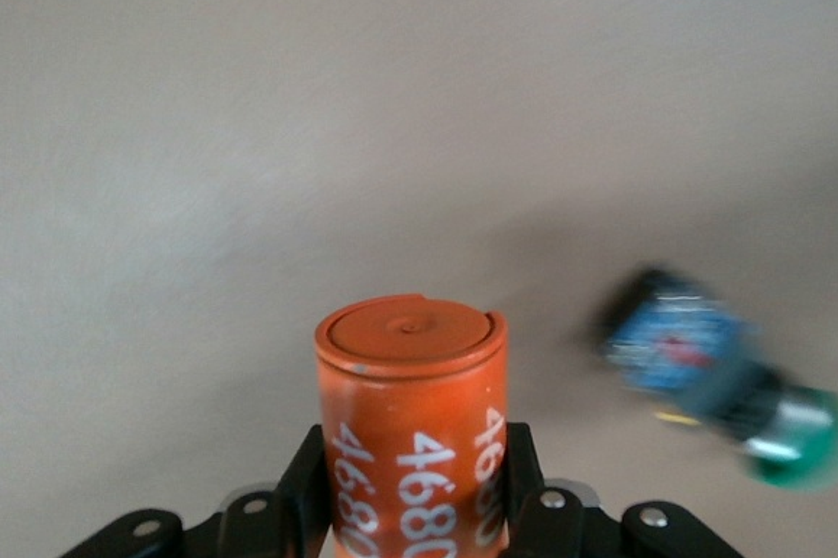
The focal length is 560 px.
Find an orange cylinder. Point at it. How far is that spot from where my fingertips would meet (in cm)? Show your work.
Where the fingertips would meet: at (420, 453), depth ≈ 16.4 cm
Orange cylinder: at (411, 366), depth ≈ 11.3 cm
Ahead = object depth - fingertip depth = 11.3 - 16.4 = -5.1 cm
Right of the fingertips ≈ 0.1 cm
Down from the fingertips ≈ -3.7 cm
Total distance = √(ahead² + right² + down²) = √((-5.1)² + 0.1² + (-3.7)²) = 6.3 cm
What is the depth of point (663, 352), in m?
0.176
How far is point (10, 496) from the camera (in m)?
0.250
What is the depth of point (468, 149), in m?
0.189
